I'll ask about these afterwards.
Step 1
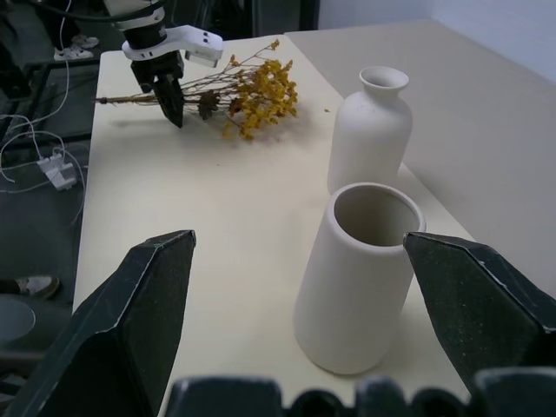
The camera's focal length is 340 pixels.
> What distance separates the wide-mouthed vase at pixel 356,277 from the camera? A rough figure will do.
0.19 meters
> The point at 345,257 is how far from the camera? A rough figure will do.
0.19 meters
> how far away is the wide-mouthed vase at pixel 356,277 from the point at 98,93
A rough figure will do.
0.54 meters
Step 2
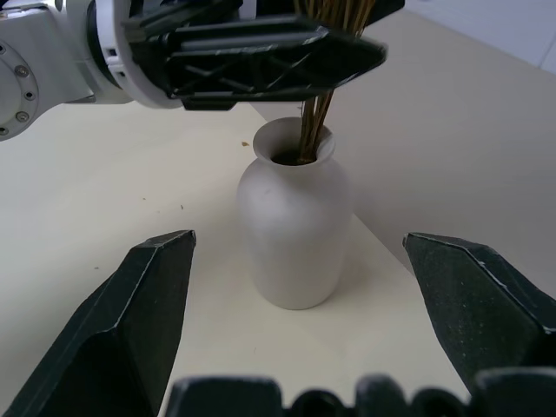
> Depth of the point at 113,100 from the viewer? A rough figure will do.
0.18 meters
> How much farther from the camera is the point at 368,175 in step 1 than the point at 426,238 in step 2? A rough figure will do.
0.26 meters
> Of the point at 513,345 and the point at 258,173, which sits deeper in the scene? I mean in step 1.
The point at 258,173
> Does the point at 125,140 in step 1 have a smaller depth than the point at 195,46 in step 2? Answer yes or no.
No
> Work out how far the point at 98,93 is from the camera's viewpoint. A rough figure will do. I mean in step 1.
0.56 meters
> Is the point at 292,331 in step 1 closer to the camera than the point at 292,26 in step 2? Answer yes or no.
No
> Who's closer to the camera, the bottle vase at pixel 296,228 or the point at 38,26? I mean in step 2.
The point at 38,26
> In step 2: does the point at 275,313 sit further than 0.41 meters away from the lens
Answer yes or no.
No
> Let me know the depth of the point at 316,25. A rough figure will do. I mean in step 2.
0.10 meters
